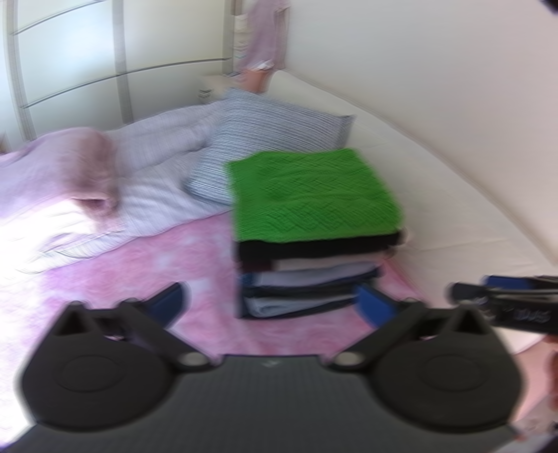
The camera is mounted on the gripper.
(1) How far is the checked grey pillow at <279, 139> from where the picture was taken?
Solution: Maybe 673 millimeters.
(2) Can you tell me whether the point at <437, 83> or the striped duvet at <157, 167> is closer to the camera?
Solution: It looks like the point at <437, 83> is nearer.
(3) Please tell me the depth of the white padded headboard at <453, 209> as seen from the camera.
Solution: Maybe 477 millimeters.
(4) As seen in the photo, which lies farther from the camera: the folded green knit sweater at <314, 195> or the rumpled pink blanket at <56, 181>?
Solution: The rumpled pink blanket lies farther out.
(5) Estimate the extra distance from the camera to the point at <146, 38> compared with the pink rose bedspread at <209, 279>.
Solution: It's 796 millimeters farther away.
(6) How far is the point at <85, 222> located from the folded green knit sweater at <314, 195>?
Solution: Around 527 millimeters, point to point.
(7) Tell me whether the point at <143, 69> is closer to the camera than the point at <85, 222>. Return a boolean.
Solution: False
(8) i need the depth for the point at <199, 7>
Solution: About 1397 millimeters from the camera.
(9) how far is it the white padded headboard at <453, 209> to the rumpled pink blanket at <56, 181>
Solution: 947 millimeters or so.
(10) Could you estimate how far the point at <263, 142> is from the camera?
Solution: Depth: 669 millimeters.
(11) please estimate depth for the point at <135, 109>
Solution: Around 1709 millimeters.
